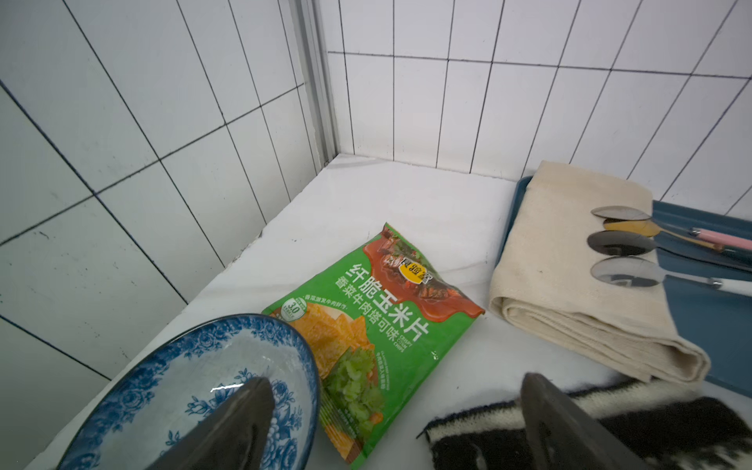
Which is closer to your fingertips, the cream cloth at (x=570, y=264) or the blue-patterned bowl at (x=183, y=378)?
blue-patterned bowl
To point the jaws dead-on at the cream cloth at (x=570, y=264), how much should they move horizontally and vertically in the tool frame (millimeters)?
176 right, then 47 down
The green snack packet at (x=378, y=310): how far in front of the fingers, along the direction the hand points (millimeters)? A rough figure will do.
113
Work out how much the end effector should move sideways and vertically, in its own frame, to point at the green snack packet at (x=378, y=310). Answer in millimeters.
2 left, then 69 down
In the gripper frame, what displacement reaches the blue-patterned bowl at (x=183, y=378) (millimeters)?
135 left, then 75 down, then 56 forward
